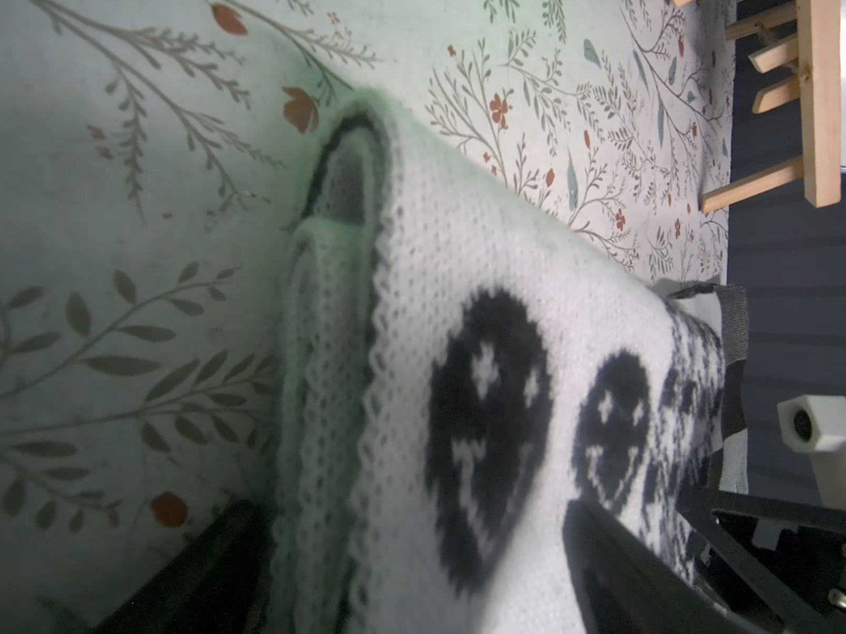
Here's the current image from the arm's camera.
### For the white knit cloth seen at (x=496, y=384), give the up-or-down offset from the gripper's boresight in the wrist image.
Approximately 40 mm up.

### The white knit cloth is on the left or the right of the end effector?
The answer is right.

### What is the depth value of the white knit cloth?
Estimated at 79 mm.

